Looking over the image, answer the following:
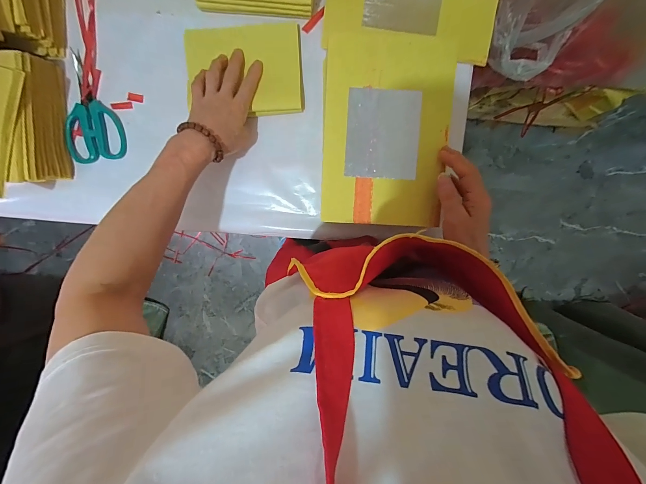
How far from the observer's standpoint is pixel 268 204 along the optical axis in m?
0.432

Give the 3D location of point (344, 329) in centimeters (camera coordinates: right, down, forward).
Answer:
(1.4, 5.4, 17.3)

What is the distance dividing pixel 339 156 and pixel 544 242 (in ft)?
4.520

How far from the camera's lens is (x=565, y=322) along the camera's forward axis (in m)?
1.191

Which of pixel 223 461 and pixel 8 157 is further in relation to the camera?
pixel 8 157

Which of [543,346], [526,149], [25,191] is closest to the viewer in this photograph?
[543,346]

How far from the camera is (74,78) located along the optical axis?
0.416 m

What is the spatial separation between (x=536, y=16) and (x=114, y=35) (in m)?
0.657

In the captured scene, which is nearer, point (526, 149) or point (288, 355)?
point (288, 355)

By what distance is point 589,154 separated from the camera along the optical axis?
4.272ft

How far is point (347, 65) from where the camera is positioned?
1.117 feet

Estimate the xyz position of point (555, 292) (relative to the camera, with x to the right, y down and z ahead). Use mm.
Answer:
(1146, 247, 1382)

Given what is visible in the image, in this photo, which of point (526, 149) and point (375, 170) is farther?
point (526, 149)

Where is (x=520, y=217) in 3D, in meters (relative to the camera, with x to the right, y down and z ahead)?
(0.929, -0.116, 1.317)

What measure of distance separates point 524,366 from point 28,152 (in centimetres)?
58.2

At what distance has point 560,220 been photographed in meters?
1.329

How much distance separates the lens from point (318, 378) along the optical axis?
0.146 metres

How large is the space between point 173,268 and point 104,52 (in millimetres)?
1136

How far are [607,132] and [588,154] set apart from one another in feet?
0.342

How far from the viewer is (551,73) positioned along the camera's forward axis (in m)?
0.560

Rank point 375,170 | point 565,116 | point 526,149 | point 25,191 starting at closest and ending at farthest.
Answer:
point 375,170, point 25,191, point 565,116, point 526,149

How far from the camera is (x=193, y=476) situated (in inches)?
5.16
